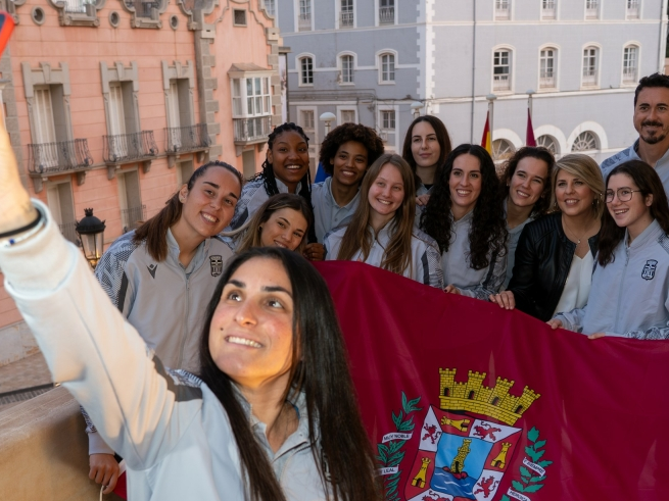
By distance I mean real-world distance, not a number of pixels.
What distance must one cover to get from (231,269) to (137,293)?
4.10 feet

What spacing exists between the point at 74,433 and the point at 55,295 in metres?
1.37

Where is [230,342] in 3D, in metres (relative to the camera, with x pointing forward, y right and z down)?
(2.12, -0.29, 0.26)

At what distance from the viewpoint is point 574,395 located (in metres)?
3.79

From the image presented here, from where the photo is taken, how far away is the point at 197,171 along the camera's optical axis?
4.04 meters

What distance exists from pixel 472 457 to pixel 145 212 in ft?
63.2

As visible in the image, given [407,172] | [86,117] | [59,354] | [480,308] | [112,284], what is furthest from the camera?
[86,117]

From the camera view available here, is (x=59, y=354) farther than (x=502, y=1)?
No

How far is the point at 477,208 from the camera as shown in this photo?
5.06 meters

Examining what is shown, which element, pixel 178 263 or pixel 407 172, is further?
pixel 407 172

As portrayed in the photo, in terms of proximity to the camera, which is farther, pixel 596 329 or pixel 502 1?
pixel 502 1

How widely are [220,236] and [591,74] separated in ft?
114

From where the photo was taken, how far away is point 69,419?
2746 millimetres

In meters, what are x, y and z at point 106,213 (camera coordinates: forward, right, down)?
(20.85, -6.28, -1.01)

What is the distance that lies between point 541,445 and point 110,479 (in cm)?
205

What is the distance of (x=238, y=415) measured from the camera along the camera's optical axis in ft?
6.86

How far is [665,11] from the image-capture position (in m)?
36.6

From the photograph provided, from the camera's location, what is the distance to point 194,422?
2.00 m

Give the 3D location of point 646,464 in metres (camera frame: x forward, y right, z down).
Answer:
(3.61, 1.45, 1.00)

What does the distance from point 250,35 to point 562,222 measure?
21790 mm

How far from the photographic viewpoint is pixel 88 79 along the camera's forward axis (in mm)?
19958

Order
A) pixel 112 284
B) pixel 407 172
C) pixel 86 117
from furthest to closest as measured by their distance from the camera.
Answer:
pixel 86 117
pixel 407 172
pixel 112 284

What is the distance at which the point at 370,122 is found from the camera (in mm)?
33742
